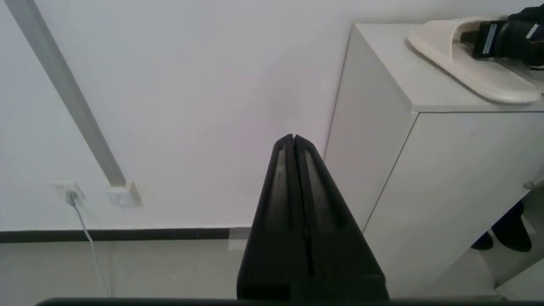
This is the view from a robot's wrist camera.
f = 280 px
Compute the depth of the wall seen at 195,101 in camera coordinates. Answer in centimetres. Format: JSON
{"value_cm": 55}

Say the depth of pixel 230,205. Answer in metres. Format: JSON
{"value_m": 0.80}

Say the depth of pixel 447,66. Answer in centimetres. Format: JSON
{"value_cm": 33}

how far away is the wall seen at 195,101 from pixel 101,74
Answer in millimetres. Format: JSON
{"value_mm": 172}

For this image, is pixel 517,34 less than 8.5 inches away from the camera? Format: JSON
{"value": false}

